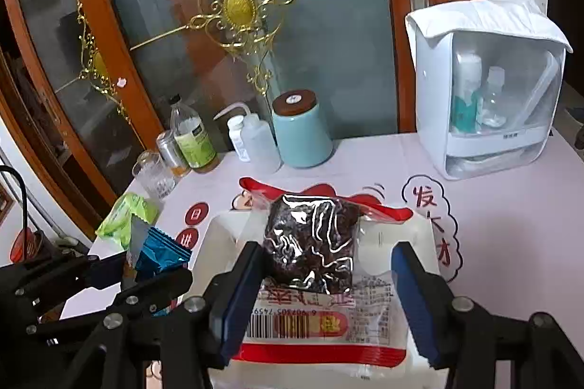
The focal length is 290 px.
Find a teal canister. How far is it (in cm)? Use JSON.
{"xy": [303, 141], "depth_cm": 54.9}
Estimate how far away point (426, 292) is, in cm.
8.3
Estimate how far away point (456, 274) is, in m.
0.366
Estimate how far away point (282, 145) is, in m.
0.567
